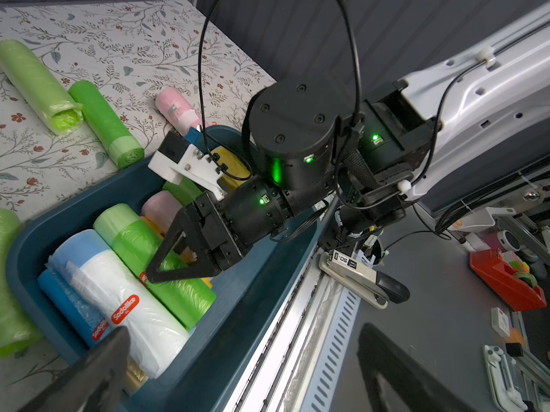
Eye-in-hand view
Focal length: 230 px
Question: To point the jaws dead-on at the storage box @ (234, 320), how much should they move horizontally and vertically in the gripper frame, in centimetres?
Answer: 1.1cm to the left; 18.7cm down

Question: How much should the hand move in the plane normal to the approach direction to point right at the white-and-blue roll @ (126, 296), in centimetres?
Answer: 10.6cm to the left; 7.8cm down

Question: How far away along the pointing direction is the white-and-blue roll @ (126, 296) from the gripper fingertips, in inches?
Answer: about 3.6in

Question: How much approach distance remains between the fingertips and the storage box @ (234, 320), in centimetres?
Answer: about 15.3cm

